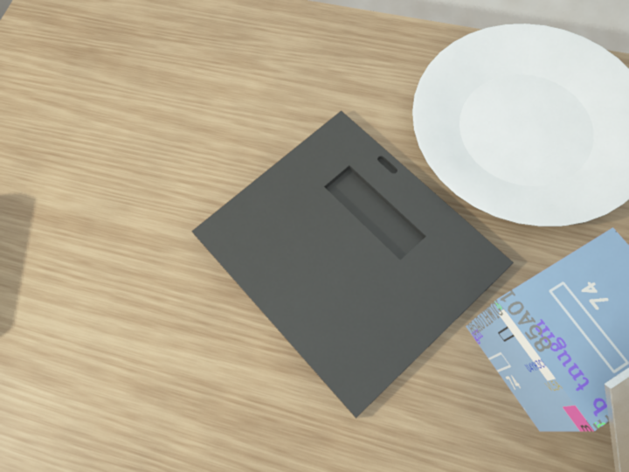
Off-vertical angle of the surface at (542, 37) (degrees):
67
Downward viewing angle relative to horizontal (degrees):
69
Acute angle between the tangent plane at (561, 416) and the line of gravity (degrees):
0
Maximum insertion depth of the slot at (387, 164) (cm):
0.5
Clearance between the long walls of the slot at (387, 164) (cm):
0.7
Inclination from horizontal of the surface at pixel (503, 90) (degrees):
0
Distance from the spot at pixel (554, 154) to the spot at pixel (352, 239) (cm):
19.3
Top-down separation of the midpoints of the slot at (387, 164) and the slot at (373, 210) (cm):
4.5
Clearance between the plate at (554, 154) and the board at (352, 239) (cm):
1.3
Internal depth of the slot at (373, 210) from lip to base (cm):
0.7
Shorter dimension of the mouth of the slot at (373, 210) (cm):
3.0
